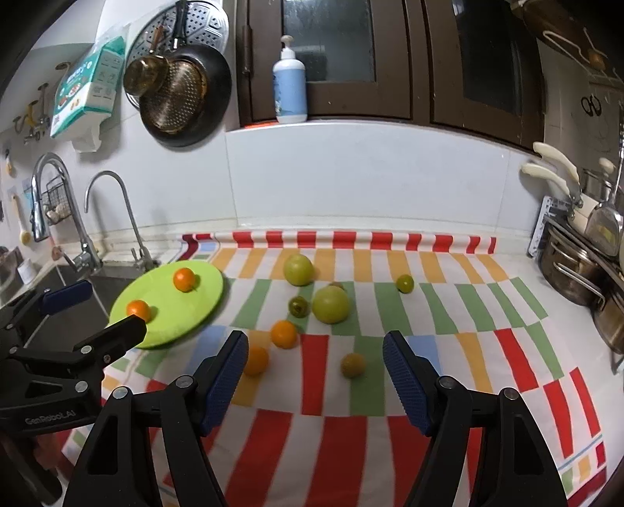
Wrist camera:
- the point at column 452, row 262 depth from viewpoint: 16.8 inches
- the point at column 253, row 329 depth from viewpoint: 12.2 inches
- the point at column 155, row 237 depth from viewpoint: 20.5 inches
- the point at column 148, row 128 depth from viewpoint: 13.8 inches
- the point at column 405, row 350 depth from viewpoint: 3.8 inches
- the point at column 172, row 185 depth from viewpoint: 18.0 inches
